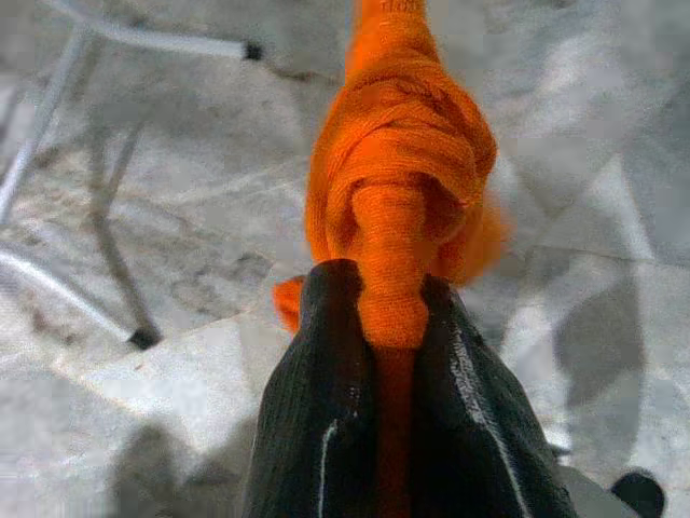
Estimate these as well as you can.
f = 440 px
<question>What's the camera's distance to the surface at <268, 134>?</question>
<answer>Close to 68.7 cm.</answer>
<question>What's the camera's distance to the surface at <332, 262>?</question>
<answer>Close to 7.7 cm.</answer>
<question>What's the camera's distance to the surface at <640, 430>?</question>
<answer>Close to 60.4 cm.</answer>
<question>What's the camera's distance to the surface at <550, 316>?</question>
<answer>Close to 63.2 cm.</answer>
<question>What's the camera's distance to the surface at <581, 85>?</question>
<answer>Close to 66.0 cm.</answer>
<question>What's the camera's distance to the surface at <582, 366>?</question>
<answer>Close to 62.1 cm.</answer>
